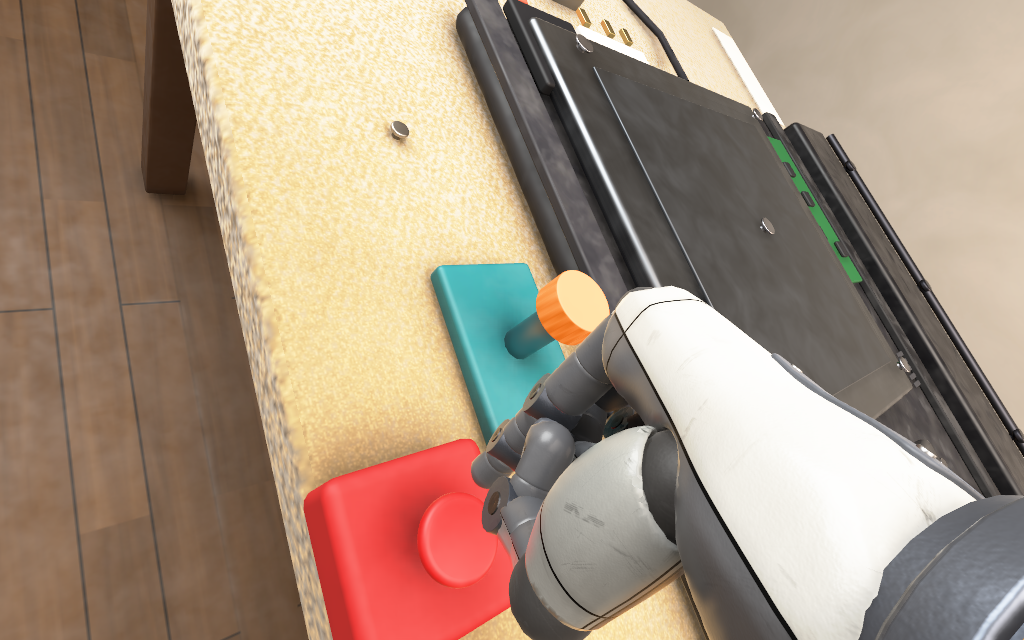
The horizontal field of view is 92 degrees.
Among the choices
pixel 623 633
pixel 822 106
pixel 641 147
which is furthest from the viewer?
pixel 822 106

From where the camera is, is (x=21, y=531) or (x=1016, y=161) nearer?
(x=21, y=531)

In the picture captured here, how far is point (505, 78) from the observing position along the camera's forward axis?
46.3 cm

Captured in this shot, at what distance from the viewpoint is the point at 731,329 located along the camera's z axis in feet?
0.371

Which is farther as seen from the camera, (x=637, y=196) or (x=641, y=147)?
(x=641, y=147)

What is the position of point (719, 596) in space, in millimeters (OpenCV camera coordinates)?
(31, 41, 73)

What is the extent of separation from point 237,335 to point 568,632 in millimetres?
1043

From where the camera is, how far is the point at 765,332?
1.628 ft

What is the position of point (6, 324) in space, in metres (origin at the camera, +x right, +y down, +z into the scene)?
(-0.814, 0.007, 0.793)

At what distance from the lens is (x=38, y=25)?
1.019 m

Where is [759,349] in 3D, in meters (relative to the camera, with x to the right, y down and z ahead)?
(0.053, 0.006, 0.106)

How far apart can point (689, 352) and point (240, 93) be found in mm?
364

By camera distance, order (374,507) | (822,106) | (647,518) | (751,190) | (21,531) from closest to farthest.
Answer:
1. (647,518)
2. (374,507)
3. (751,190)
4. (21,531)
5. (822,106)

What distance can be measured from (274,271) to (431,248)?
117 millimetres

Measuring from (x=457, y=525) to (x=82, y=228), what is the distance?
41.96 inches

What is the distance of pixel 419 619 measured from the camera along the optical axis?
22.2cm

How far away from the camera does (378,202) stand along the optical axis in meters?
0.368

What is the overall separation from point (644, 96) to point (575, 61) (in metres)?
0.103

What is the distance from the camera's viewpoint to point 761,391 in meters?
0.088

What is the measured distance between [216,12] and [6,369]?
2.529ft

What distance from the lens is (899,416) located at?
70.6 cm

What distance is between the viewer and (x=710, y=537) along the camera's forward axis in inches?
2.95

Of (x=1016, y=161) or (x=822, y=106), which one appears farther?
(x=822, y=106)
